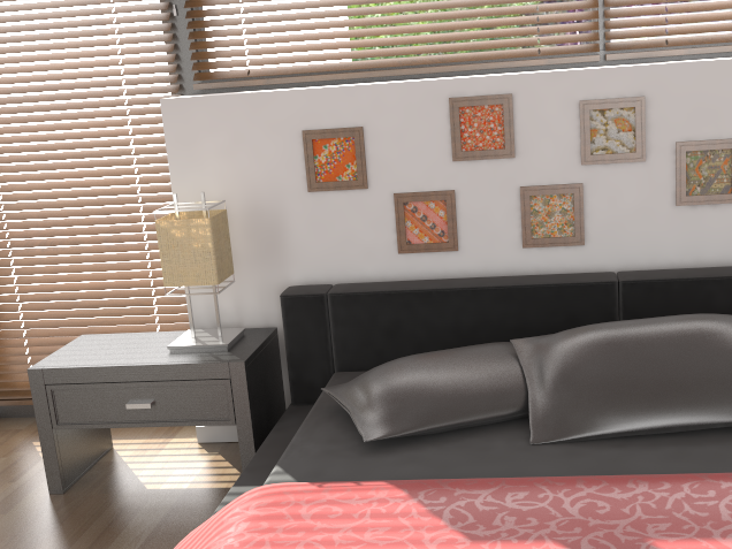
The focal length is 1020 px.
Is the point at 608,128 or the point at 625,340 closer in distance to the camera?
the point at 625,340

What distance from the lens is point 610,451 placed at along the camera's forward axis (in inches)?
96.5

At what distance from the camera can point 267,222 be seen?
3453 millimetres

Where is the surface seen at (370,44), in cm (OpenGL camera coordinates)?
(2, 79, -354)

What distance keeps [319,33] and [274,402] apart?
4.18ft

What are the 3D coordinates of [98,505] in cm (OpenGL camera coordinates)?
(-83, -72, -318)

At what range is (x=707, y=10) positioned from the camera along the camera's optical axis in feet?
11.2

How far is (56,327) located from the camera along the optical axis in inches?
156

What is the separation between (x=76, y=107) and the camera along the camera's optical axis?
376 cm

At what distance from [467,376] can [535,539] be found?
0.80 metres

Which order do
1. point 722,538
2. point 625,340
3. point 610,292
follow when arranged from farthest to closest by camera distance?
point 610,292, point 625,340, point 722,538

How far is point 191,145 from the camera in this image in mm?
3440

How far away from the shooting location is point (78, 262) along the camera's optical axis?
12.7ft

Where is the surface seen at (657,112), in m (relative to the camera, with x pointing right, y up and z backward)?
(0.91, 0.50, -3.17)

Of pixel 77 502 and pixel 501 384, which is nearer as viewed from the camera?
pixel 501 384

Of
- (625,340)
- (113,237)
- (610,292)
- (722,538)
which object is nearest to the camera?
(722,538)

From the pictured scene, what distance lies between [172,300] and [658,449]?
2056 millimetres

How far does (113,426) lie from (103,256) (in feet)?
2.90

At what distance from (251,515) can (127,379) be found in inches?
42.8

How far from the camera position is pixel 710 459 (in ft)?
7.71

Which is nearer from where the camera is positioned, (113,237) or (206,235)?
(206,235)

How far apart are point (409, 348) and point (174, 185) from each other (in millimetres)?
968

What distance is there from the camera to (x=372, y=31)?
11.6ft
